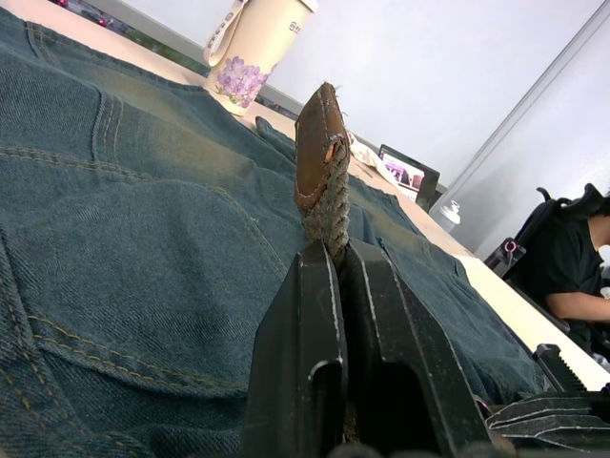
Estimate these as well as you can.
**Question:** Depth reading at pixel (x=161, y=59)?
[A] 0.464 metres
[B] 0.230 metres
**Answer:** [A]

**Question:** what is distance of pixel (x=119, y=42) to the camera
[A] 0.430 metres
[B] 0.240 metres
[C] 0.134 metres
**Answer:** [A]

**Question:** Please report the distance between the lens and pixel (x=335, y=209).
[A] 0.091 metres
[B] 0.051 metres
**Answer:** [A]

